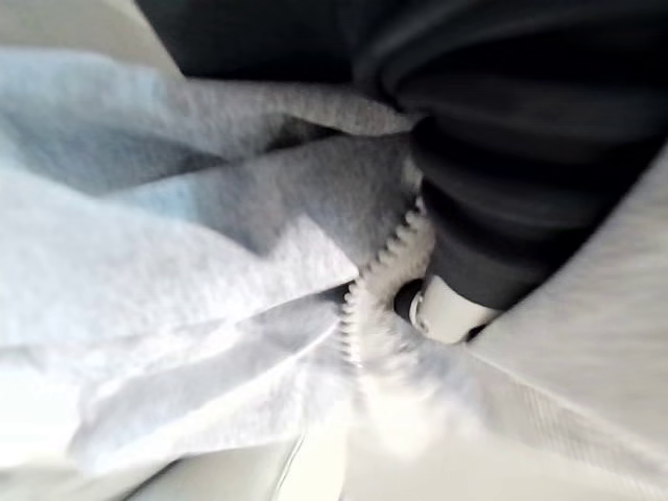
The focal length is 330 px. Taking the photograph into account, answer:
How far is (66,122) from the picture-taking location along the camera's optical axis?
0.101 meters

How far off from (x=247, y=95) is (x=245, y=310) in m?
0.065

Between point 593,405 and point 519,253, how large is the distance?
0.043 meters

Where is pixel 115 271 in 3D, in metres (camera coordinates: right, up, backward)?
(-0.069, -0.001, -0.100)

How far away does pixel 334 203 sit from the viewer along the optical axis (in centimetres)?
10.9

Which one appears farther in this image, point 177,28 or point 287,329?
point 287,329

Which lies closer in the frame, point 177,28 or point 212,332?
point 177,28

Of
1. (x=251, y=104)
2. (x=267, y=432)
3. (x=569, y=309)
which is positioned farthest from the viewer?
(x=267, y=432)

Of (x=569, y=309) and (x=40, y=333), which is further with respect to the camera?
(x=40, y=333)

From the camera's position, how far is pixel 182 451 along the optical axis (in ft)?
0.449

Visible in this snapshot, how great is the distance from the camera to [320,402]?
0.148 meters

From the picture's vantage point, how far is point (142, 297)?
0.330 feet

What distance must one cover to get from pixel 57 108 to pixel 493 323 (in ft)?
0.462

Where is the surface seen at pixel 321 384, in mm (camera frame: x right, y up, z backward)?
(-9, -52, -147)

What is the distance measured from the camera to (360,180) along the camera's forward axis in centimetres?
11.0

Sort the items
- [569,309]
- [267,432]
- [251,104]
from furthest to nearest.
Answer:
[267,432] > [251,104] > [569,309]

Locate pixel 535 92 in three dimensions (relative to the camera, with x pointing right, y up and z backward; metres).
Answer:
(0.028, 0.025, -0.047)

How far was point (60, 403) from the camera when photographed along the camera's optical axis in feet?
0.397

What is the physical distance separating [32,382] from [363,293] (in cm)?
11.7

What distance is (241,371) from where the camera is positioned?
0.127m

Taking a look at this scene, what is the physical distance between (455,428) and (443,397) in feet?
0.066

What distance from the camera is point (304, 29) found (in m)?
0.075

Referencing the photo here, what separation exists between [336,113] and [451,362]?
0.364 feet
